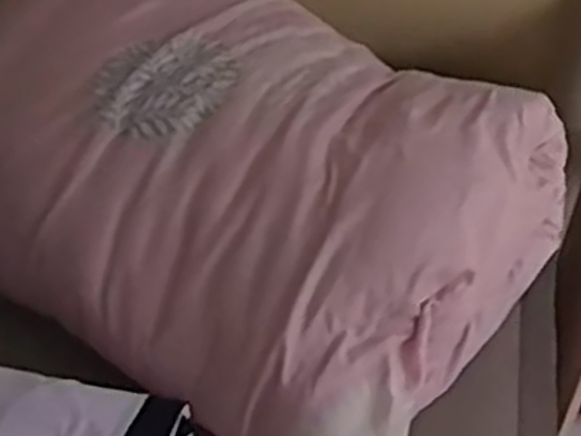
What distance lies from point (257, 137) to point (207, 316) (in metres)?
0.19

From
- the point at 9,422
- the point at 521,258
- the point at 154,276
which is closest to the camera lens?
the point at 9,422

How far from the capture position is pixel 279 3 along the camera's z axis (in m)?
1.13

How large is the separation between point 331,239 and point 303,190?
6.1 centimetres

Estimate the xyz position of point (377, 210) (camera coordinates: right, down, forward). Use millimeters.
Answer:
(81, -7, 847)

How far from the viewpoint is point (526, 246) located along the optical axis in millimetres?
1047

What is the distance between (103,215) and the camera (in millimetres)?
897

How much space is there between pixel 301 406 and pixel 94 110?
380 mm

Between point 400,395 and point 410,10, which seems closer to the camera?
point 400,395

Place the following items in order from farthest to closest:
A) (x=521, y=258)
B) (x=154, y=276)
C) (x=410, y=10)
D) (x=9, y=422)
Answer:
(x=410, y=10) > (x=521, y=258) > (x=154, y=276) > (x=9, y=422)

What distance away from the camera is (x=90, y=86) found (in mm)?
954

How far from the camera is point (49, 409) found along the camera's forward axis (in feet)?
2.54

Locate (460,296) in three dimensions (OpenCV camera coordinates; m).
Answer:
(0.162, 0.075, 0.866)

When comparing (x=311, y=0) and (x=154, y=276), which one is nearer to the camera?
(x=154, y=276)

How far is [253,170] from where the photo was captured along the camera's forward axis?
0.89m

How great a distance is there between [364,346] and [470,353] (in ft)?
0.64

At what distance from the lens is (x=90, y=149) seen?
92.7 centimetres

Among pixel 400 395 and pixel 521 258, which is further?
pixel 521 258

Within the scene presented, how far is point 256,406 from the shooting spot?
803 millimetres

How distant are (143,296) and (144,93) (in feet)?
0.74

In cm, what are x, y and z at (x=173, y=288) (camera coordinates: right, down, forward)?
(-11.1, 6.6, 86.2)

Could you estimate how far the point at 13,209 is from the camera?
3.061ft

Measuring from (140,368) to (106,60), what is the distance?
0.34 metres
